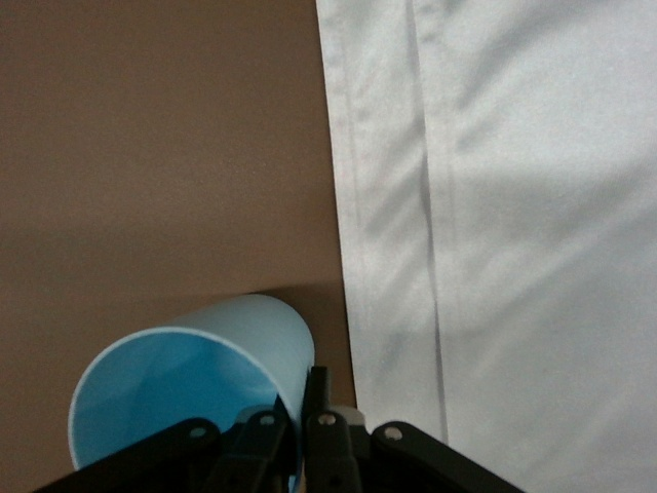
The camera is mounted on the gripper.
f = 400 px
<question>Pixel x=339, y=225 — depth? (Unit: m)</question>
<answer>Pixel x=339, y=225 is at a depth of 0.191 meters.</answer>
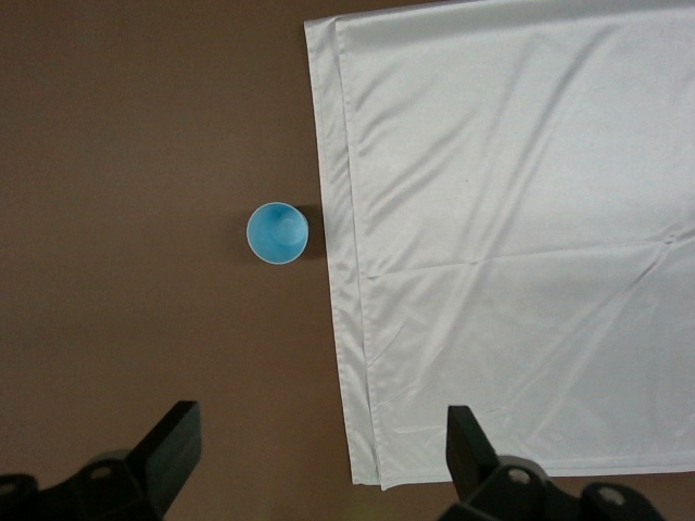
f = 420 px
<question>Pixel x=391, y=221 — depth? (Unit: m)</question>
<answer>Pixel x=391, y=221 is at a depth of 0.595 meters.</answer>
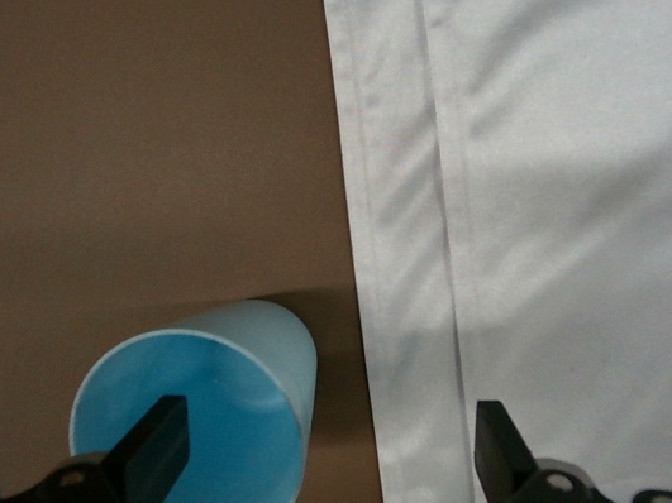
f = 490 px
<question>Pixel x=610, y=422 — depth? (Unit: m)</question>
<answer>Pixel x=610, y=422 is at a depth of 0.220 meters.</answer>
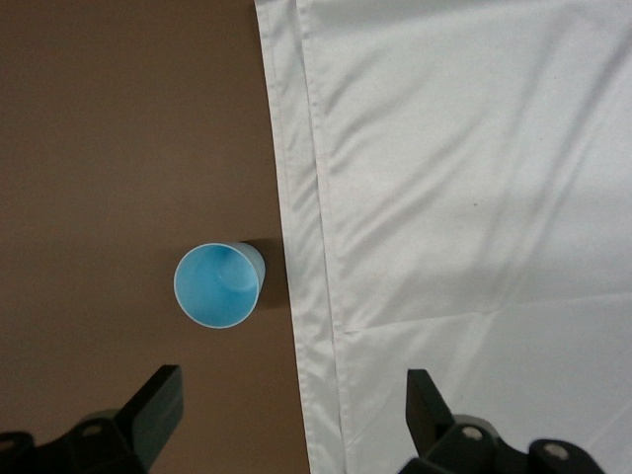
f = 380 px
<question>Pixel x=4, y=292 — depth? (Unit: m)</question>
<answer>Pixel x=4, y=292 is at a depth of 0.433 meters.</answer>
